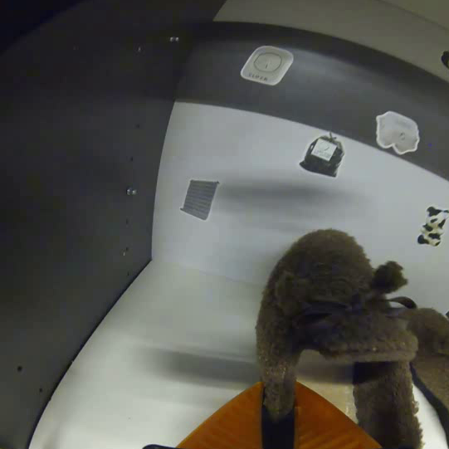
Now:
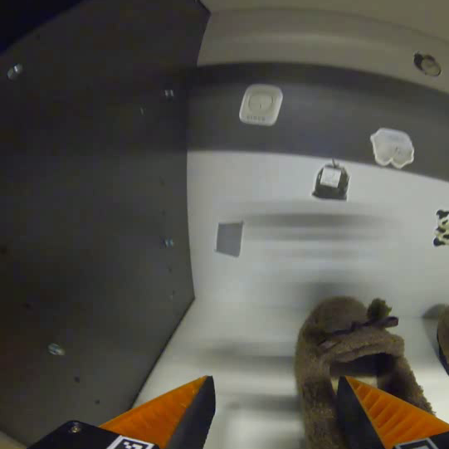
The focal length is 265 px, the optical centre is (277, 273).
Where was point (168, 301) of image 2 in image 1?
[120, 260]
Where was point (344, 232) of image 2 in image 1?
[325, 211]
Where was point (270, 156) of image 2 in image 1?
[264, 118]
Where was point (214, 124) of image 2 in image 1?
[212, 77]
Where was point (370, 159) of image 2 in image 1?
[371, 140]
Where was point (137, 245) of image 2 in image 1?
[95, 189]
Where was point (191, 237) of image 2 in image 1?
[159, 194]
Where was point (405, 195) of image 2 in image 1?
[399, 184]
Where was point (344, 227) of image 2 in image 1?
[327, 206]
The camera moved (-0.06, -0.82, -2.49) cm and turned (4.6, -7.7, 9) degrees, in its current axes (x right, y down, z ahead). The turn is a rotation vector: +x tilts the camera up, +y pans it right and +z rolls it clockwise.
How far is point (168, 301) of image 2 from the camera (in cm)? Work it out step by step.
In image 1: (120, 260)
Lens distortion: too large to triangulate
Estimated depth ≈ 23.8 cm
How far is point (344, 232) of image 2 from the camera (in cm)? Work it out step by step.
In image 1: (325, 211)
Lens distortion: too large to triangulate
Estimated depth ≈ 26.7 cm
